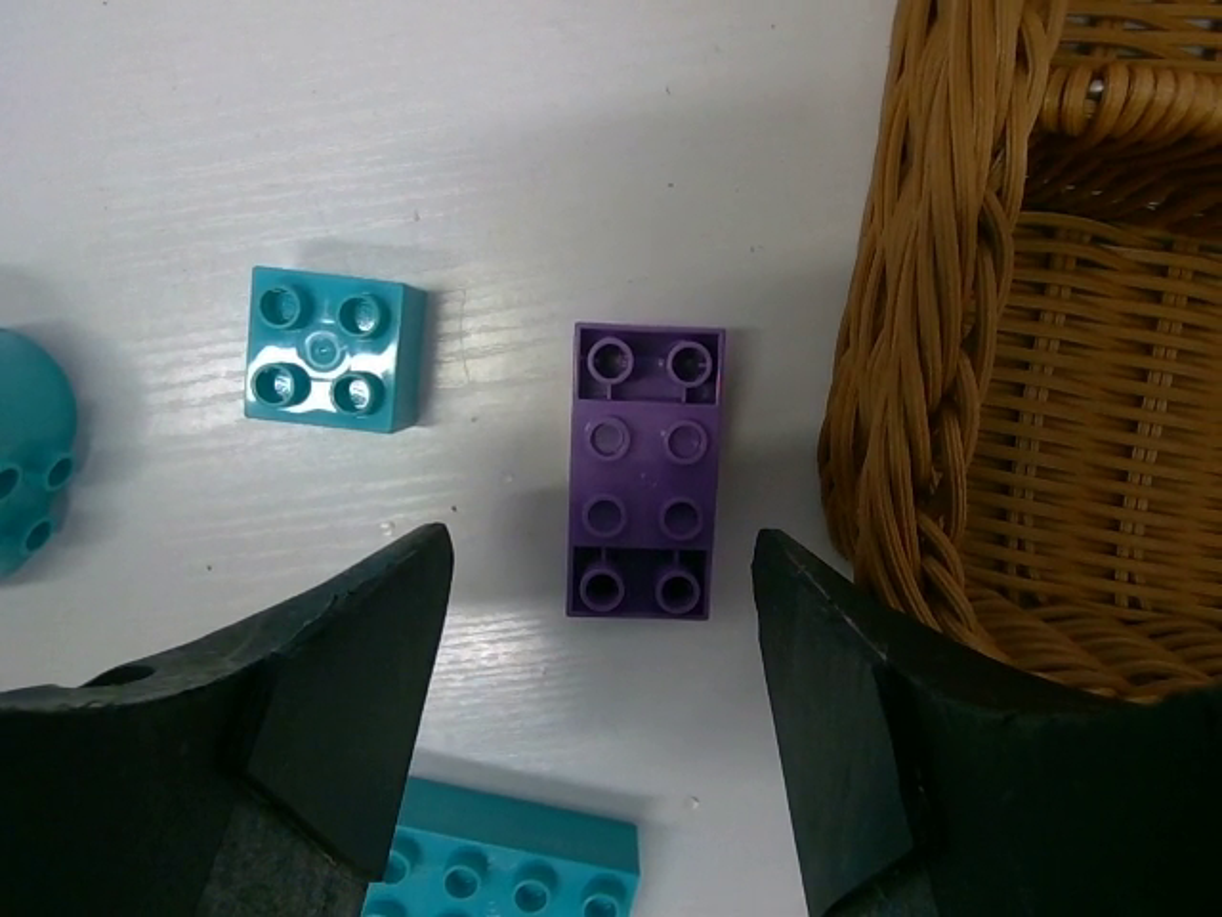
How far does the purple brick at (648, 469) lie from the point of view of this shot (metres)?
Maybe 0.158 m.

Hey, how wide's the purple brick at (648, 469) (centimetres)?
That'd be about 3.1 cm.

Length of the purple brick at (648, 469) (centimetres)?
Roughly 6.3 cm.

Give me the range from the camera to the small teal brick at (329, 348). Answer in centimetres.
About 15.3 cm.

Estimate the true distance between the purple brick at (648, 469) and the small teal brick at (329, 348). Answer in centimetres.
Around 7.0 cm.

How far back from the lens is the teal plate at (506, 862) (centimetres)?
I'd say 16.9 cm.

